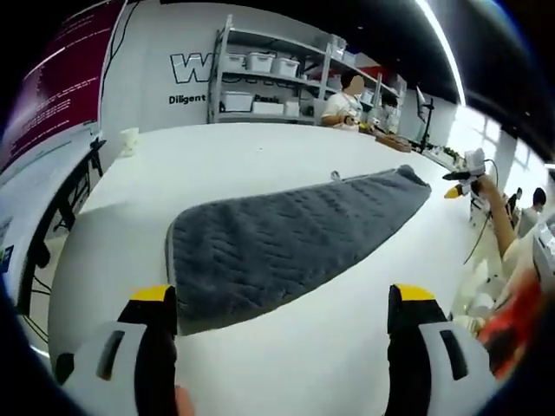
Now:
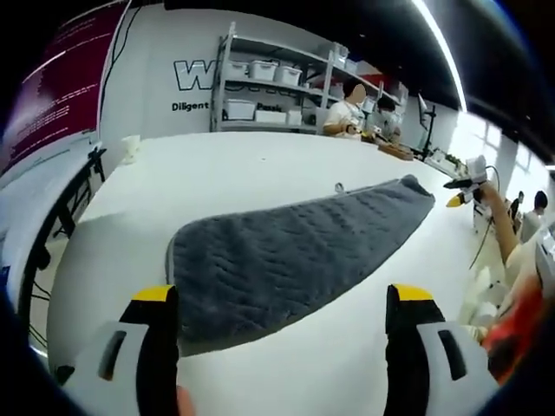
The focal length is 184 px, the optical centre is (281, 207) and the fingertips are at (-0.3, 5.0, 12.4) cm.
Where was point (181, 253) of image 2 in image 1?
[181, 237]
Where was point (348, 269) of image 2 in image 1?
[342, 252]
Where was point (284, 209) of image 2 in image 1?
[280, 194]
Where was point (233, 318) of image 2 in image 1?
[230, 296]
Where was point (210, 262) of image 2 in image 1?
[208, 245]
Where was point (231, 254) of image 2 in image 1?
[230, 237]
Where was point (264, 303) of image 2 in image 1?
[260, 283]
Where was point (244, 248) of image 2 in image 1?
[240, 231]
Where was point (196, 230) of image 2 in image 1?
[195, 215]
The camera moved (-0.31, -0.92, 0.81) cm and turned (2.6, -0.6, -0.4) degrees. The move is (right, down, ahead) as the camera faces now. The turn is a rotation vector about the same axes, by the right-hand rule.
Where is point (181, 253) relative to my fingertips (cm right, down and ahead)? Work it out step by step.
Match in image 1: (181, 237)
Lens distortion: too large to triangulate
Depth ≈ 18.1 cm
Right of the camera ≈ -11.2 cm
Down from the camera ≈ 5.1 cm
Offset = (right, down, depth) - fingertips = (-11.2, 5.1, 18.1) - (-0.3, 5.0, 12.4) = (-10.9, 0.1, 5.7) cm
Between the fingers? no
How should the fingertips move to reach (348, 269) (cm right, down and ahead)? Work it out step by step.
Match in image 1: (342, 252)
Lens distortion: small
With the camera's turn undone = (342, 252) rotated by (-2.6, 0.6, 0.4) degrees = (345, 262)
Shift in y = 262 - 269 = -7 px, too small to triangulate
Depth ≈ 19.7 cm
Right of the camera ≈ 7.8 cm
Down from the camera ≈ 7.3 cm
Offset = (right, down, depth) - fingertips = (7.8, 7.3, 19.7) - (-0.3, 5.0, 12.4) = (8.1, 2.3, 7.3) cm
Between the fingers? no
